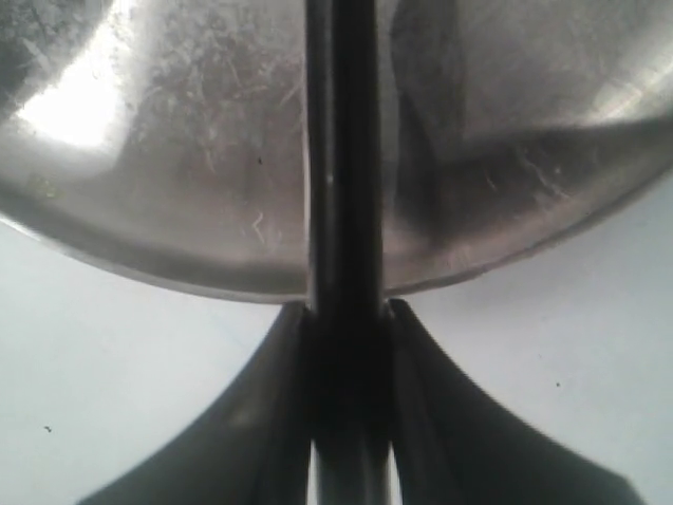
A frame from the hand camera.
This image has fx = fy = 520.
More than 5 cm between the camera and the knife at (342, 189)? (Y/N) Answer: Y.
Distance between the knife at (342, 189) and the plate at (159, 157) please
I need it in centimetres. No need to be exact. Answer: roughly 7 cm
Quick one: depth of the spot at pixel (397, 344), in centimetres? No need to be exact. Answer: Looks like 9 cm.
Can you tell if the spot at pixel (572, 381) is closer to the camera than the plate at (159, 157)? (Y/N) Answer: N.
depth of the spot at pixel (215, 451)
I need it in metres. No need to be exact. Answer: That's 0.07 m.
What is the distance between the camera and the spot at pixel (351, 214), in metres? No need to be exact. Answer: Around 0.10 m.
